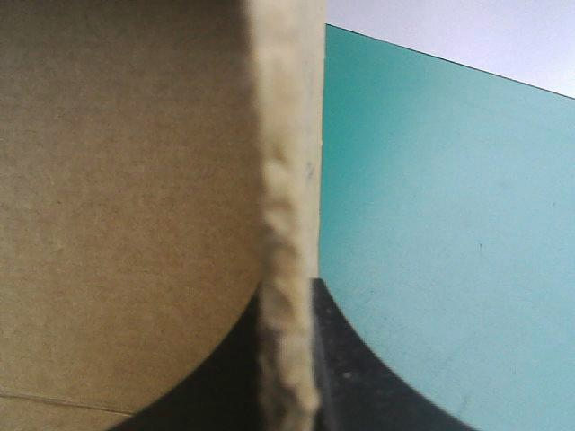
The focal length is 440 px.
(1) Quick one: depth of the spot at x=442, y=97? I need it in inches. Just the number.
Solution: 21.0
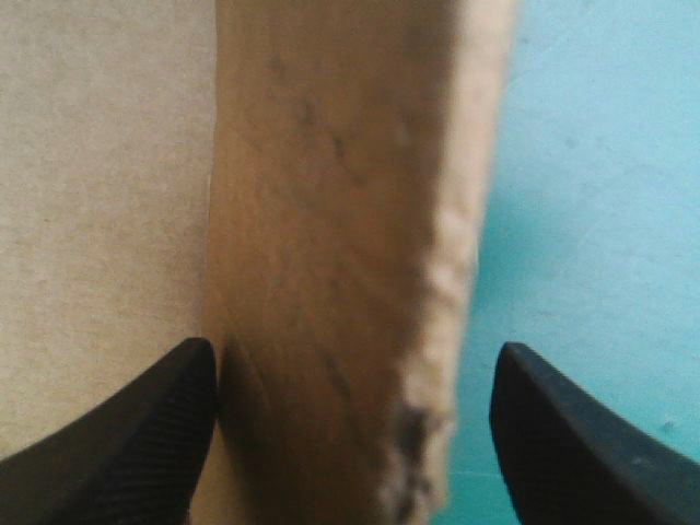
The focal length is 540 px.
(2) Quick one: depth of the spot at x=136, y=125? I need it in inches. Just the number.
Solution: 5.4
